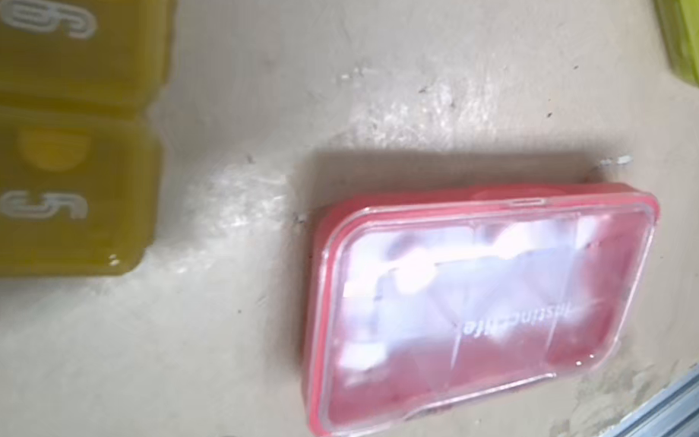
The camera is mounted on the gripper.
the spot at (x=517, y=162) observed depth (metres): 0.146
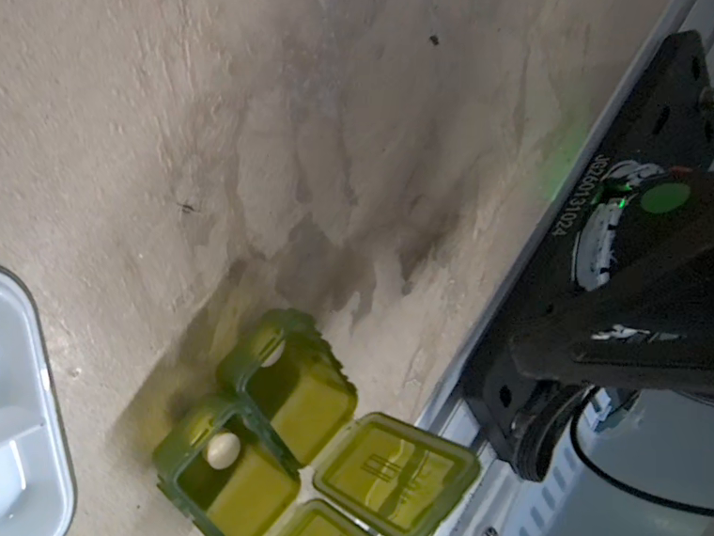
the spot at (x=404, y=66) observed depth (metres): 0.231
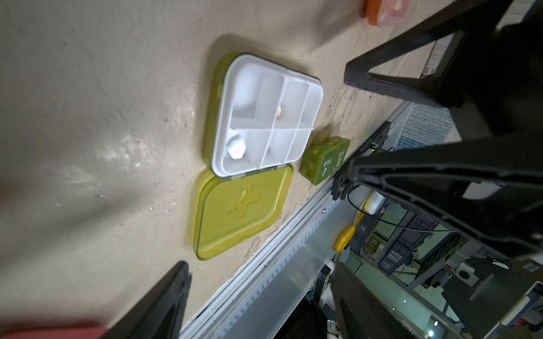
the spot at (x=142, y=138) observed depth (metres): 0.084
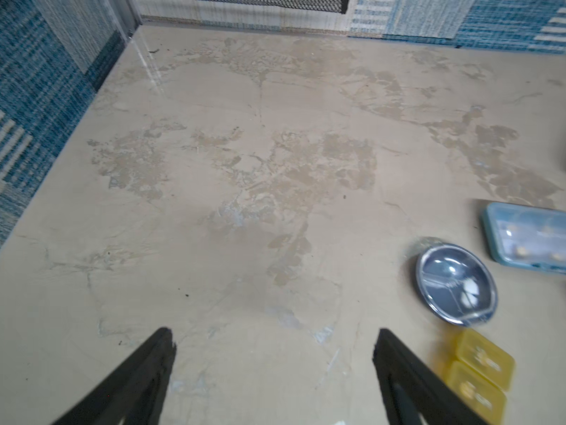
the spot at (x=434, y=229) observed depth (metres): 0.276
